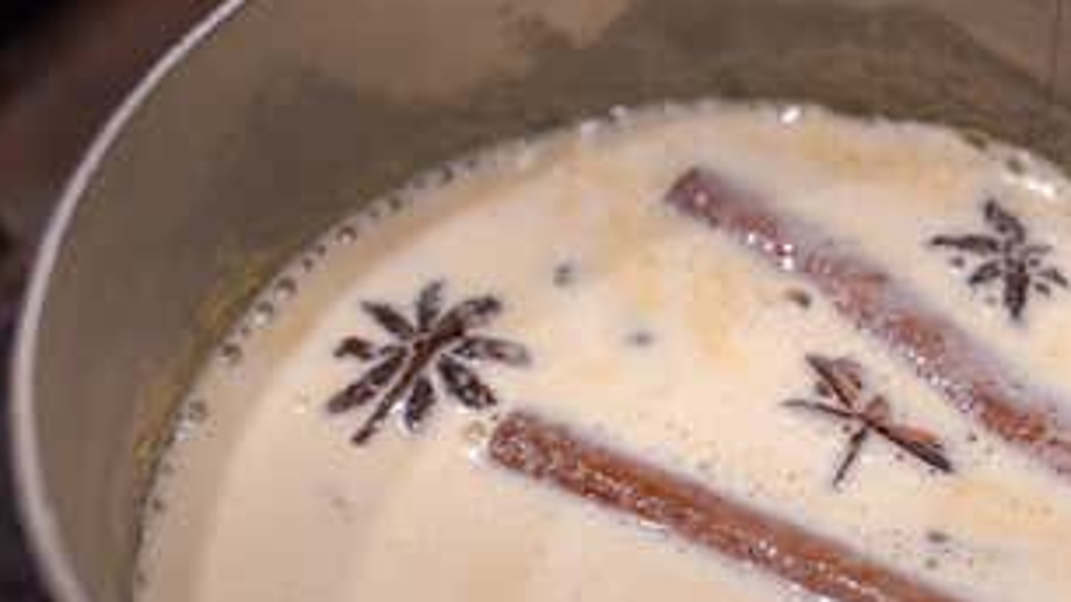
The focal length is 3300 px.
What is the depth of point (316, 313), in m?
0.420
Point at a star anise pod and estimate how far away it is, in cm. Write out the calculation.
Pixel: (421, 358)
Opposite edges: (330, 407), (498, 313)
Apparent size = sqrt((498 - 330)**2 + (407 - 313)**2) = 193 px
Actual size ~ 2.4 cm
Depth = focal length * actual size / apparent size = 3300 * 2.4 / 193 = 41.0 cm
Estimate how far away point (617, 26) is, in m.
0.428
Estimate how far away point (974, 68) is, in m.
0.422
